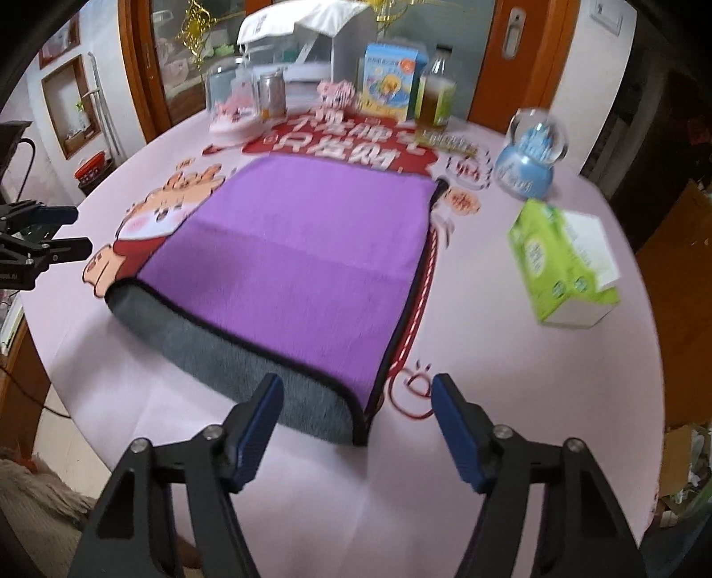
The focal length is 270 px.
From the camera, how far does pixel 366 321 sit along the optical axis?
228mm

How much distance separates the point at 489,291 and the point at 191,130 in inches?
28.01

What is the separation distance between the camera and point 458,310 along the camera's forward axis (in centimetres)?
24.3

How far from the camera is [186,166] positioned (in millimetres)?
367

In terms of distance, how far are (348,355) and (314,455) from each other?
8.3cm

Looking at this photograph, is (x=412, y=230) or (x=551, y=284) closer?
(x=551, y=284)

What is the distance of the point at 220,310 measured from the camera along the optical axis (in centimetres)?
22.3

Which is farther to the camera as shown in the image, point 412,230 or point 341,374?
point 412,230

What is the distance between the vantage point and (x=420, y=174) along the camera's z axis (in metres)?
0.363

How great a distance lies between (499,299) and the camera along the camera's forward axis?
253 mm

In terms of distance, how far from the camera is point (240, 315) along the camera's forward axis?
222mm

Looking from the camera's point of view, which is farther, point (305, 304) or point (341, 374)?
point (305, 304)

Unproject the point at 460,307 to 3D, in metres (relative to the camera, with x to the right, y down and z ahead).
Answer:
(0.098, 0.001, 0.245)

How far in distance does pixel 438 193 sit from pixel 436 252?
0.110 meters

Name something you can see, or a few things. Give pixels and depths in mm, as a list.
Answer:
- snow globe [530, 156]: 307 mm
- green tissue box [565, 267]: 203 mm

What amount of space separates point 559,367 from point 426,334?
0.498ft

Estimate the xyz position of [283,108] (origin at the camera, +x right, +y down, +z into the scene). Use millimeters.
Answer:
(-157, -418, 451)

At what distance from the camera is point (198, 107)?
0.919 meters
